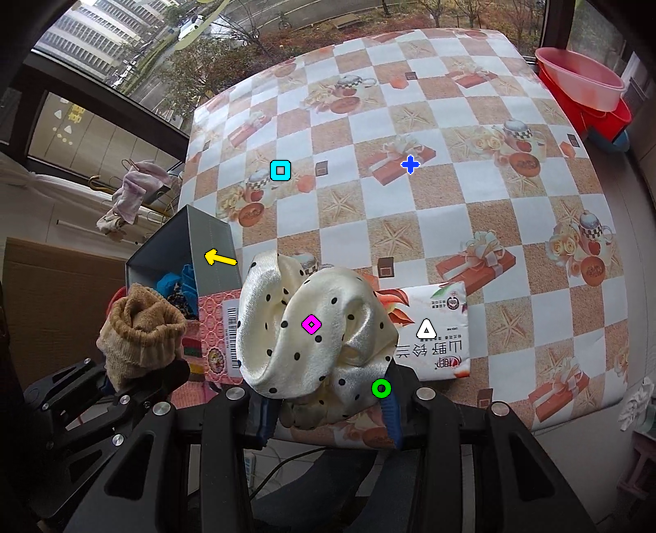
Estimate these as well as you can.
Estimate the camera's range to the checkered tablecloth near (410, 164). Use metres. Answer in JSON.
{"result_m": 0.306}

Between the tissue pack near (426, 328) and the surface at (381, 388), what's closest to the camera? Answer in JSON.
{"result": "surface at (381, 388)"}

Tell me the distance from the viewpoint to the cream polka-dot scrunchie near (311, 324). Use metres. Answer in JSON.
{"result_m": 0.080}

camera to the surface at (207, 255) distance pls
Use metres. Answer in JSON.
{"result_m": 0.316}

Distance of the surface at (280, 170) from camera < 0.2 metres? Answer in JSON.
{"result": false}

